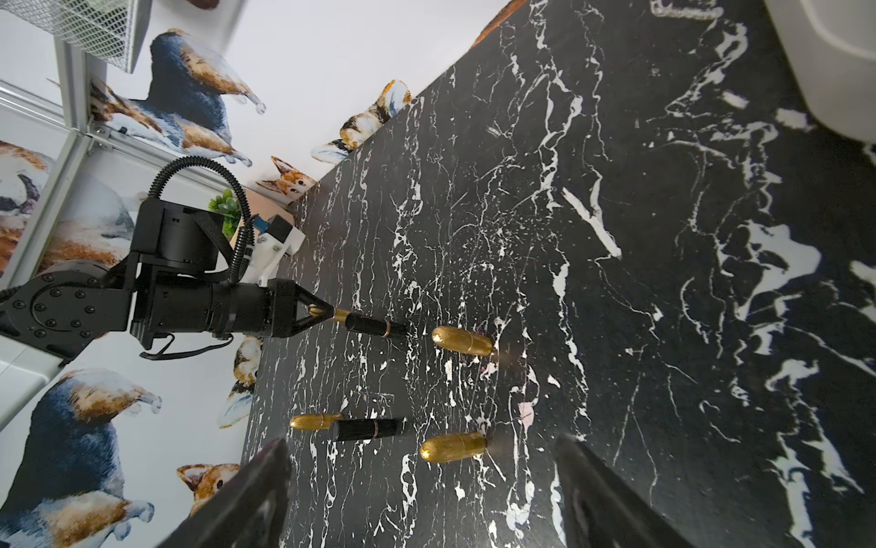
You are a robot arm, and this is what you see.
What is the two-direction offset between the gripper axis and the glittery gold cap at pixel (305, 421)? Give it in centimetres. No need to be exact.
Left: 16 cm, down: 25 cm
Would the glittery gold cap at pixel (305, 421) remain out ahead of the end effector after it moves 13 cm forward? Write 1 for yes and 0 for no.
1
